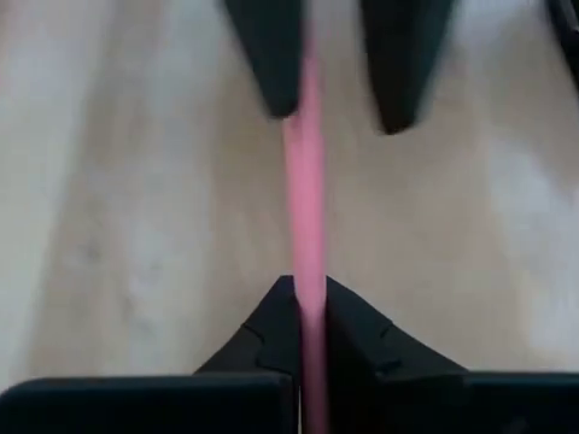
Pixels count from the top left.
Query: Where along the depth axis is the slim pink spatula at <304, 181>, counting from the camera? Use inches.
Result: ~3.8in
Query: Depth order question: does pixel <205, 353> come after pixel <76, 34> going away from the camera?
Result: No
Query: How far is pixel <76, 150> to the slim pink spatula at <304, 181>? Use inches.
Result: ~3.0in
Query: What's the range from the camera to pixel <76, 150>? Use inches.
Result: ~4.7in
